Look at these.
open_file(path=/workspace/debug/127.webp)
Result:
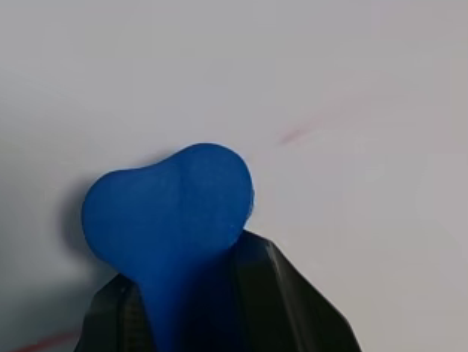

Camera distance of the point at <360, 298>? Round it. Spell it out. six inches
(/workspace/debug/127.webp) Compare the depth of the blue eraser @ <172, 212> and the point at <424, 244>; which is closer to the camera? the blue eraser @ <172, 212>
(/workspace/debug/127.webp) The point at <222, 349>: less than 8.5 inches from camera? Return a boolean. true
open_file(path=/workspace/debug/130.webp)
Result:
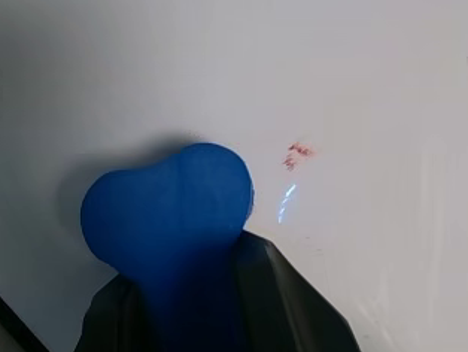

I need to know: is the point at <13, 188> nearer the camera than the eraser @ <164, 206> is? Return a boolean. false
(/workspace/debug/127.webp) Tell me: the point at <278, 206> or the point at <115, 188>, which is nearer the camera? the point at <115, 188>
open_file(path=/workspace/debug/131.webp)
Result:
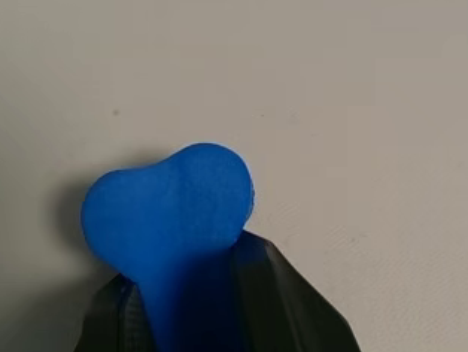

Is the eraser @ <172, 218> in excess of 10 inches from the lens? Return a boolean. false
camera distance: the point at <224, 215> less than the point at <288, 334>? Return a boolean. false
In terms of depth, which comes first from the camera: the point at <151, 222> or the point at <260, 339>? the point at <260, 339>
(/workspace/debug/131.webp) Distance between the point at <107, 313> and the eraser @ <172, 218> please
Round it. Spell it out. one inch
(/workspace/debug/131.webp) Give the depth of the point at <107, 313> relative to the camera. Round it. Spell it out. four inches
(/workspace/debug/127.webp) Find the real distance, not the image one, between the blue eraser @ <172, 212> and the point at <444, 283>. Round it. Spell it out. three inches
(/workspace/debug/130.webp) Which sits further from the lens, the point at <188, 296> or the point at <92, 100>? the point at <92, 100>
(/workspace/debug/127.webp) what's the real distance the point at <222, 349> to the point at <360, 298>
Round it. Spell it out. two inches
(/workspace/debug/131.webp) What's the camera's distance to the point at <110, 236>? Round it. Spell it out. five inches
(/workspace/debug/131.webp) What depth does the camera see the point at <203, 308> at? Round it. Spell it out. five inches
